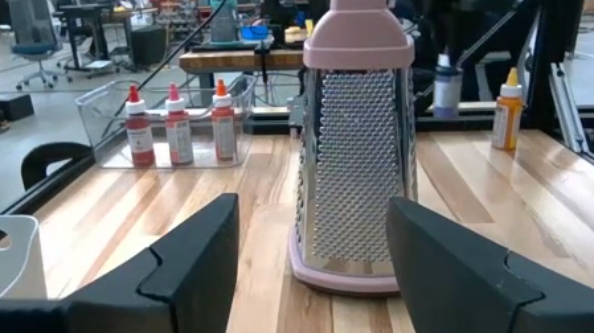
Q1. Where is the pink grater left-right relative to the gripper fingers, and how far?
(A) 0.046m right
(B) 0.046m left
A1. A

